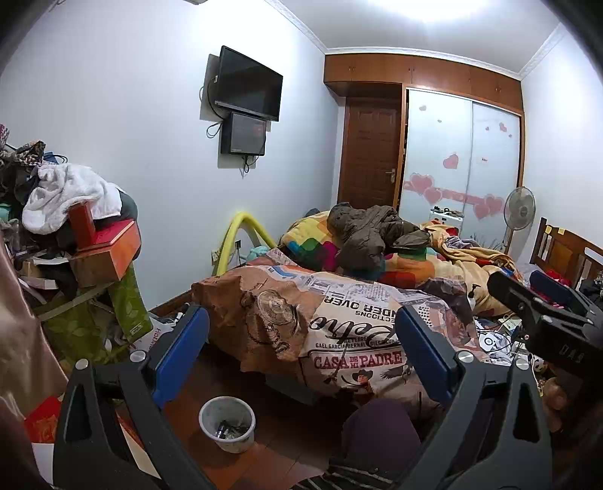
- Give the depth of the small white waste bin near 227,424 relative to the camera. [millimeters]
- 648mm.
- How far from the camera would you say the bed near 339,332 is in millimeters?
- 642mm.
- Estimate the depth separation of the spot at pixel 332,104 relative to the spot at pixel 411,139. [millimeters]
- 587mm.
